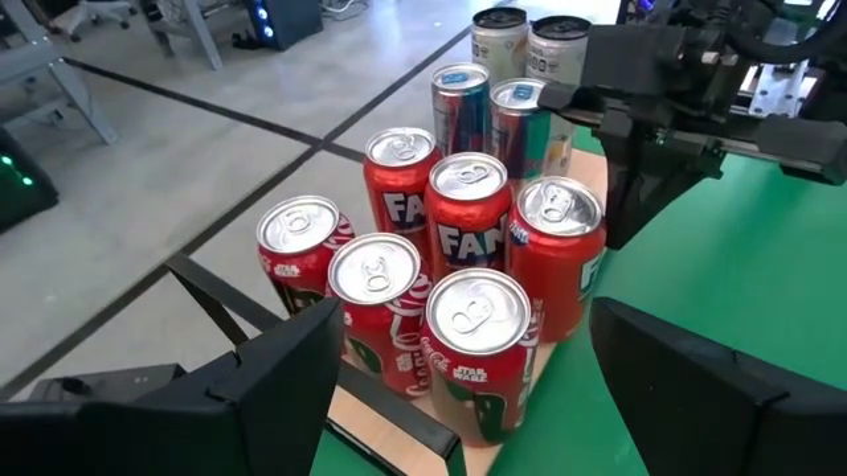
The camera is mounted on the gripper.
Operator: If a point cloud filter discards everything nearer than a cutoff distance, which of the silver-topped can at 481,329 or the blue-tabbed can at 459,79 could survive while the other is cut?
Robot: the blue-tabbed can
Operator: Towing the blue-tabbed can at 459,79 and the silver-topped can at 481,329 away from the lens together, is the blue-tabbed can at 459,79 the trailing one?
Robot: no
Operator: If the camera had to face away from the tall can at 557,233, which way would it rotate, left or right?
Robot: left
